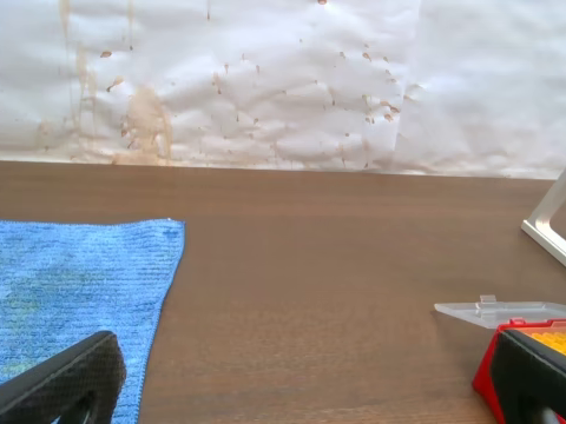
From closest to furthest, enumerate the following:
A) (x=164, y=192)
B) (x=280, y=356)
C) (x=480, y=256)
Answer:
(x=280, y=356)
(x=480, y=256)
(x=164, y=192)

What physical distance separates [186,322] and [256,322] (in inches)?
2.34

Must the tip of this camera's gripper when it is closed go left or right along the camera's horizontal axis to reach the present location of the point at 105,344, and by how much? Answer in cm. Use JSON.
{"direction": "left", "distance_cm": 4.7}

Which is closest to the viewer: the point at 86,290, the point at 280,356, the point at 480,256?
the point at 280,356

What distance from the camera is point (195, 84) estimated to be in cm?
55.6

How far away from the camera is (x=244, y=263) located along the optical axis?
408mm

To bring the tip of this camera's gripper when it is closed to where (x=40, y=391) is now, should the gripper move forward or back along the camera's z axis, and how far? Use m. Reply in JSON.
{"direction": "back", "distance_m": 0.022}

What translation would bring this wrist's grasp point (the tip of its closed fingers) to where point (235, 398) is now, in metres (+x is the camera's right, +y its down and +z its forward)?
(-0.038, 0.096, 0.175)

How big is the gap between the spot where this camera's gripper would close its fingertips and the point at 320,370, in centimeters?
22.0

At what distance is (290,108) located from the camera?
584 mm

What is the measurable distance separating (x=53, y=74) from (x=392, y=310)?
529mm

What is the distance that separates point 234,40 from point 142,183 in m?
0.238

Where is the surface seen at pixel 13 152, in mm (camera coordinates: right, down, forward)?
(-395, -87, 572)

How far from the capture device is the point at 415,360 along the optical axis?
0.310 meters

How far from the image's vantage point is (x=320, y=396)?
0.908 ft

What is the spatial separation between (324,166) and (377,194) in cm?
10.6

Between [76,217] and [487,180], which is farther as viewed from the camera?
[487,180]

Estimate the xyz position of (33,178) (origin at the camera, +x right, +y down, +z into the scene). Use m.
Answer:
(-0.341, -0.046, 0.534)

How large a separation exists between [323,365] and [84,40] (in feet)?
1.658

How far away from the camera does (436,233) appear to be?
1.600 ft

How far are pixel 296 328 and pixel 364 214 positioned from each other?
0.760 ft

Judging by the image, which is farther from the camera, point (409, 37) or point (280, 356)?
point (409, 37)

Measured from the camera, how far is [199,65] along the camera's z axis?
545 mm

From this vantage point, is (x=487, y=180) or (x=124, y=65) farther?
(x=487, y=180)

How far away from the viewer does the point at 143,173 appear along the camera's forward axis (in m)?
0.573

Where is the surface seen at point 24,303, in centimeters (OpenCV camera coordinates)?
(-21.9, 7.8, 33.0)

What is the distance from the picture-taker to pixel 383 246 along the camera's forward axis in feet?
1.490
